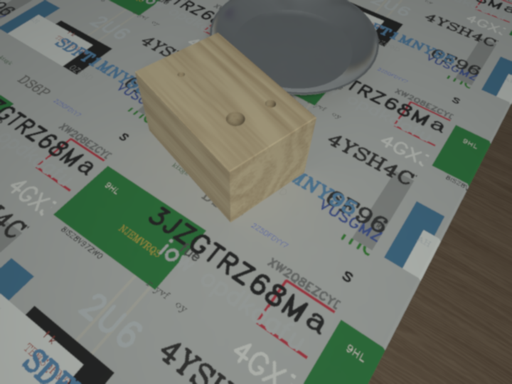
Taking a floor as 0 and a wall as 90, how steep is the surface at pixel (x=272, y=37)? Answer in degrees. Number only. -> 0
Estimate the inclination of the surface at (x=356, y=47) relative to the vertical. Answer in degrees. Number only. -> 60
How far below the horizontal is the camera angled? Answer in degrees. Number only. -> 57
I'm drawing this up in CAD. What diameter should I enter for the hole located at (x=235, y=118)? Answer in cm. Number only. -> 1.1
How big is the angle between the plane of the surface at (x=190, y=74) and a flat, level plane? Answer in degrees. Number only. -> 0
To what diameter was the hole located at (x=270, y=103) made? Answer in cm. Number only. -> 0.6
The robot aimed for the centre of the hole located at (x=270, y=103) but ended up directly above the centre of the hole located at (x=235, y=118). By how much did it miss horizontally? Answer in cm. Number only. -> 2.4
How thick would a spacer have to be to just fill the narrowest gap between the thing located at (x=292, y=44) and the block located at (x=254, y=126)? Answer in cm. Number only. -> 1.0
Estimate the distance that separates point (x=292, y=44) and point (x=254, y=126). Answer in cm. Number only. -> 15.2
